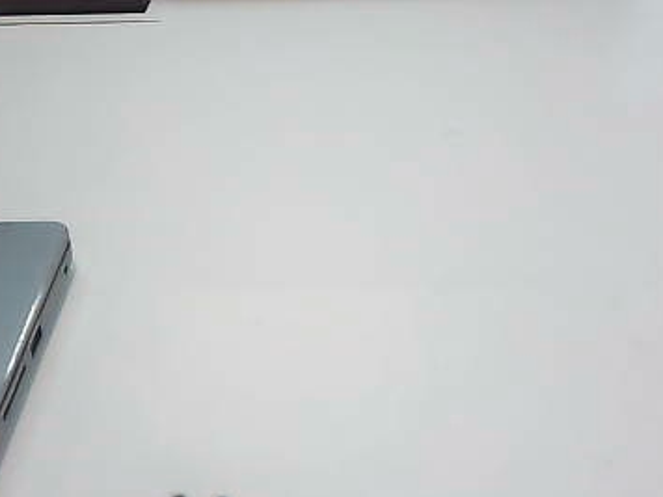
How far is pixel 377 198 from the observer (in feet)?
1.367

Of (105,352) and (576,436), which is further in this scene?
(105,352)

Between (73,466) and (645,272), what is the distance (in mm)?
242

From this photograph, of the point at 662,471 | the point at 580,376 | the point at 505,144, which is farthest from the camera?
the point at 505,144

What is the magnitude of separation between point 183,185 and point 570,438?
22.7 cm

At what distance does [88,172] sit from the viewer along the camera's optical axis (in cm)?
44.0

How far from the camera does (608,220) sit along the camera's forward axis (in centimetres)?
40.0

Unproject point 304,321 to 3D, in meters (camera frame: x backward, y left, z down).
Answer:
(-0.342, 0.011, 0.029)

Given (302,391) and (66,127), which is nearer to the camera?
(302,391)

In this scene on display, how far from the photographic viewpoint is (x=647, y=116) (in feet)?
1.586

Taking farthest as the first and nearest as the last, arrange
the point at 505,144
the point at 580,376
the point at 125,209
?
the point at 505,144, the point at 125,209, the point at 580,376

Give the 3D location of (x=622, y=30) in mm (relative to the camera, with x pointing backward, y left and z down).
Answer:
(-589, -199, -150)

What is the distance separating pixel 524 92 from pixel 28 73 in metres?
0.318

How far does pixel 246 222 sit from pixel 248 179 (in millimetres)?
40

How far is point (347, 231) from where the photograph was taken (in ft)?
1.293

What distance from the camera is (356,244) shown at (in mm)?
386

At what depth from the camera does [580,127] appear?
1.555ft

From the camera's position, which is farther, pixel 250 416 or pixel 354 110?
pixel 354 110

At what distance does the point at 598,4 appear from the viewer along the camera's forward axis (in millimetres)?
631

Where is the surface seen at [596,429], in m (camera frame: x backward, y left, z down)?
(-0.298, -0.089, 0.061)

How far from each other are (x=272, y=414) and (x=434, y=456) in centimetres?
5.8

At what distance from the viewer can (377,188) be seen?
0.423 meters

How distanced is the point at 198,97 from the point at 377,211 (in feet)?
0.544
